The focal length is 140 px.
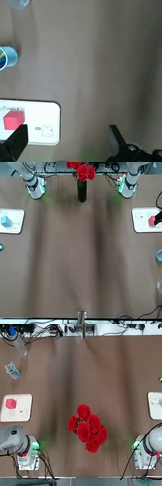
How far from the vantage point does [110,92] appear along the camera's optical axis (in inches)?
23.97

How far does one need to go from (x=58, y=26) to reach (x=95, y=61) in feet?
0.669

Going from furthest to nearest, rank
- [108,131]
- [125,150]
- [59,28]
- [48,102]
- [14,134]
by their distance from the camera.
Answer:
[108,131] → [48,102] → [59,28] → [14,134] → [125,150]

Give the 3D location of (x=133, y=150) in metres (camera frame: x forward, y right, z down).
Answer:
(0.092, 0.035, 0.047)

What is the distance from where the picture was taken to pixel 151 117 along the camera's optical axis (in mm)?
642

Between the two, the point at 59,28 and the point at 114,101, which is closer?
the point at 59,28

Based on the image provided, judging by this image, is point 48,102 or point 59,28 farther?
point 48,102

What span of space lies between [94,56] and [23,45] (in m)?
0.291

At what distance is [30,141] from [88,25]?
59.5 centimetres

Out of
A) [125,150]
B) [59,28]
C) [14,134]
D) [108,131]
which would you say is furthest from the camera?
[108,131]

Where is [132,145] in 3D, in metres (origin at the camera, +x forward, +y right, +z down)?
(0.098, 0.037, 0.046)

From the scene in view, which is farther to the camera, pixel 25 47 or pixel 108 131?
pixel 108 131

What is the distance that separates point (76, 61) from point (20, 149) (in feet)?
1.558

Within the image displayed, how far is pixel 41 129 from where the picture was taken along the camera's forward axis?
64.3 cm

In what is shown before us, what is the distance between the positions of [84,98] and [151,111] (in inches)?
12.42

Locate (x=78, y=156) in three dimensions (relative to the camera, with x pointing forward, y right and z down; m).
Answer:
(0.681, -0.013, 0.378)

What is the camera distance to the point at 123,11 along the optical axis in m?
0.537

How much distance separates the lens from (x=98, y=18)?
1.772 ft

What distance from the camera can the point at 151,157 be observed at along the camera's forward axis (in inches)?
3.70

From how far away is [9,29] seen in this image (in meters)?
0.539

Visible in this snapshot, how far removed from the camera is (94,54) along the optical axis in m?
0.570

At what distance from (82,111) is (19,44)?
39.5cm

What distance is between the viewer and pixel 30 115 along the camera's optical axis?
62.4 centimetres
